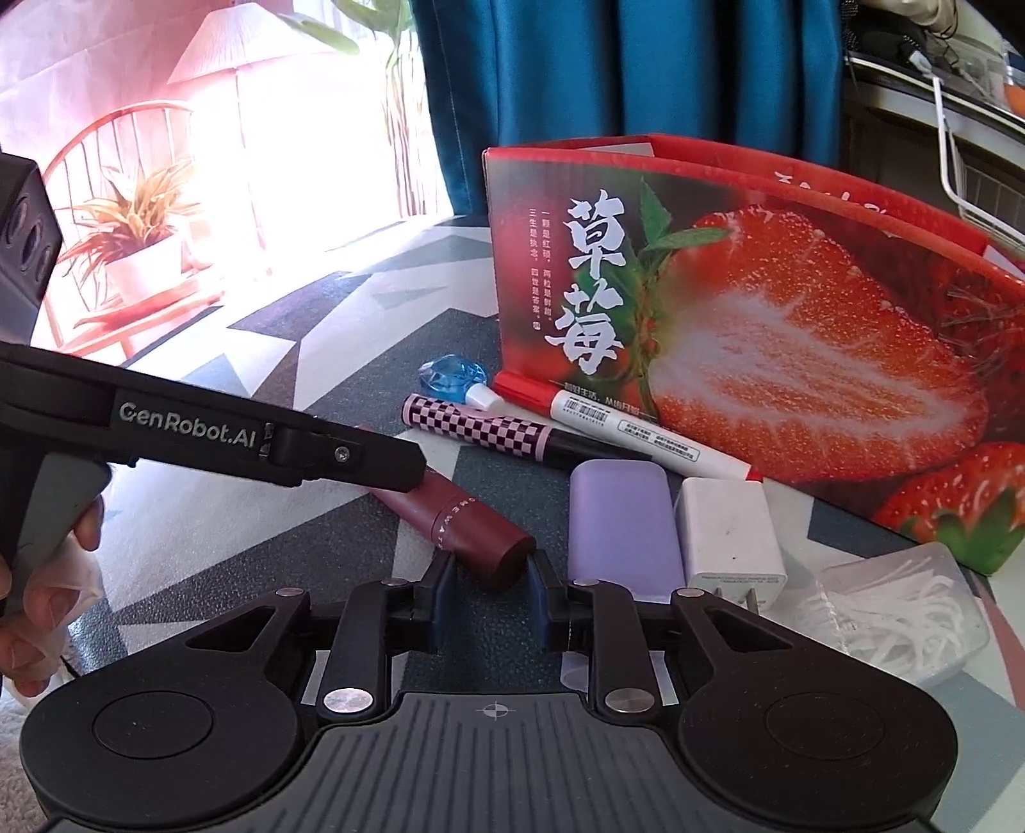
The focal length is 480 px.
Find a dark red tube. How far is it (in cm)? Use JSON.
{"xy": [462, 519], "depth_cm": 14.6}
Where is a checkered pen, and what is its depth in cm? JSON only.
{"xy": [487, 427], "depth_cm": 21.9}
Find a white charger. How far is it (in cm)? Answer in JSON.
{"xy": [731, 539], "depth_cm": 14.9}
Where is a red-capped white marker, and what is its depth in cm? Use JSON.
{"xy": [641, 436], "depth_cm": 20.7}
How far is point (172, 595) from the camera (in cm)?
17.0
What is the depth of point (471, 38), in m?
0.394
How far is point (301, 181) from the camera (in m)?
0.686
